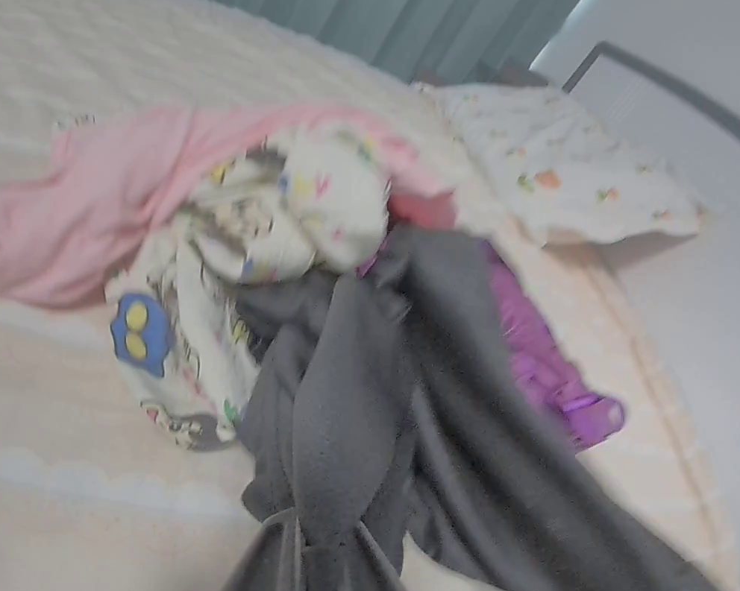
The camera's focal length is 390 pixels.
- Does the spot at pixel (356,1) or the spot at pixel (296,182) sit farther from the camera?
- the spot at pixel (356,1)
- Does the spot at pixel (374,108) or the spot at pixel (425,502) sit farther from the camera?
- the spot at pixel (374,108)
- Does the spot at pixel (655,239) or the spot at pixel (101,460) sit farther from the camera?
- the spot at pixel (655,239)
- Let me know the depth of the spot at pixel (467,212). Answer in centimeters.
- 57.5 centimetres
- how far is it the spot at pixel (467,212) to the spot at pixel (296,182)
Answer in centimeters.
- 43.1 centimetres
